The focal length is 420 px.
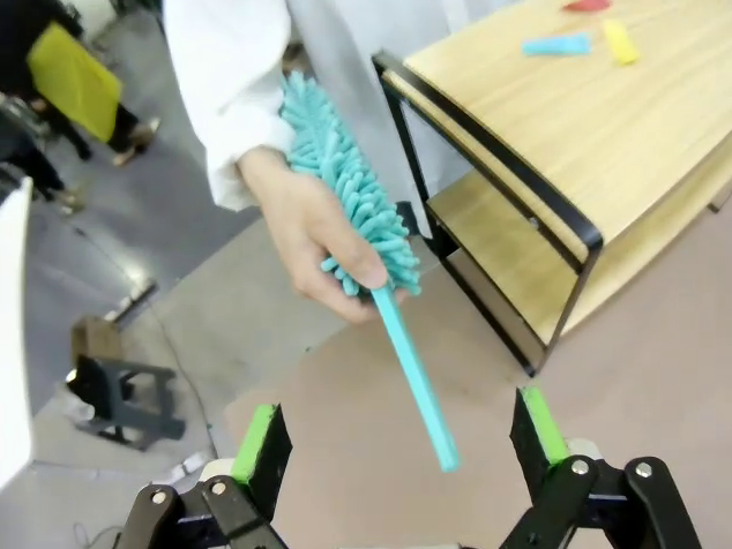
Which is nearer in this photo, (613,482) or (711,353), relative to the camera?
(613,482)

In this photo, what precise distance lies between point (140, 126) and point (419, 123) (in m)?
2.622

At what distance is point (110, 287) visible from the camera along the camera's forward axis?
2.068 meters

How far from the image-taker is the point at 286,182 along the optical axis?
1.005 feet

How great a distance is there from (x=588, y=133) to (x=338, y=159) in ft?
0.600

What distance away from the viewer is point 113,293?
2.037 meters

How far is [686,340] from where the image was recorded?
43.5 centimetres

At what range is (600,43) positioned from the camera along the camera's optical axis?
245 mm

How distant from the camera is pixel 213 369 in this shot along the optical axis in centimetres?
172.7

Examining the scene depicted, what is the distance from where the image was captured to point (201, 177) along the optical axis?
2194mm

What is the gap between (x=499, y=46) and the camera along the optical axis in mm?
270

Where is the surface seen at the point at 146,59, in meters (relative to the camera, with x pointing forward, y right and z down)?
(3.230, -2.089, -2.050)

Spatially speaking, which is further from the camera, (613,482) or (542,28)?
(542,28)

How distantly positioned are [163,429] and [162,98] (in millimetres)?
2436

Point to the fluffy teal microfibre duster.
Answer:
(342, 194)

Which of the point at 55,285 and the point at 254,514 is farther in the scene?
the point at 55,285

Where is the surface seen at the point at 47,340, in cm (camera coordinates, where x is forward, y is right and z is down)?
(212.5, -205.0, 41.7)

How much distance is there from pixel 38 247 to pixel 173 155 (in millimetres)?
1498
